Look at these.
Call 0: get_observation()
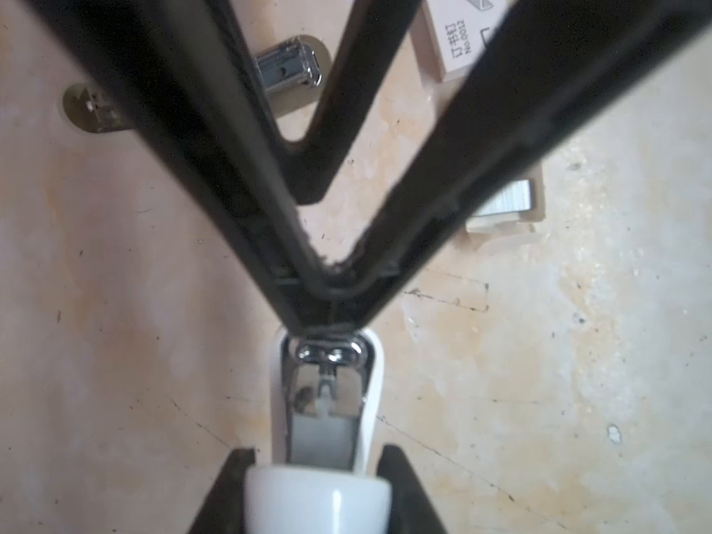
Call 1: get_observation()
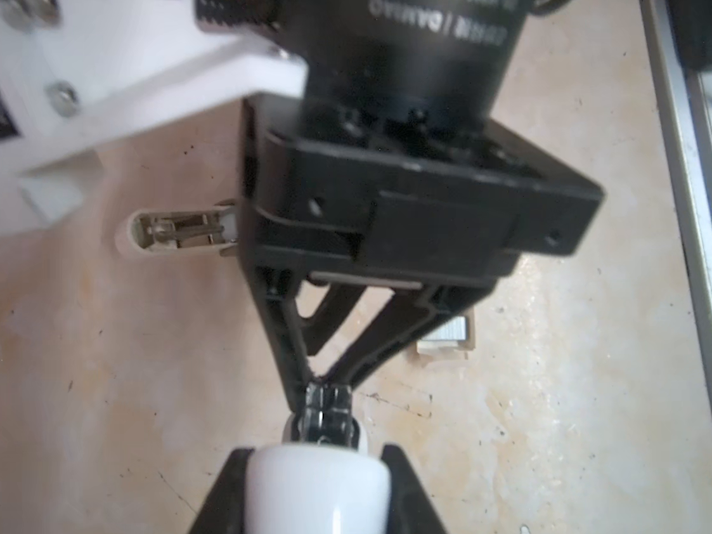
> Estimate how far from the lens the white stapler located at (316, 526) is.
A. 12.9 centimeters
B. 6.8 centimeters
B. 6.8 centimeters
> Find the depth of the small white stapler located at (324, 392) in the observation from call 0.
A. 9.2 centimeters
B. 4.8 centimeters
A. 9.2 centimeters
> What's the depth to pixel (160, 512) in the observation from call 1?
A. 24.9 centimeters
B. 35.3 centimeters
A. 24.9 centimeters
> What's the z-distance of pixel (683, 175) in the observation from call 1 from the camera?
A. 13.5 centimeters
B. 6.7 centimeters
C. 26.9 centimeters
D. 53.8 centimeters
C. 26.9 centimeters
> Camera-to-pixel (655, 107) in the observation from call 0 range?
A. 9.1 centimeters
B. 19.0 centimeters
B. 19.0 centimeters
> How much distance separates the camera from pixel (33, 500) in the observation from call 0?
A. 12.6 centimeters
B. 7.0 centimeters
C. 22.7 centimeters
C. 22.7 centimeters
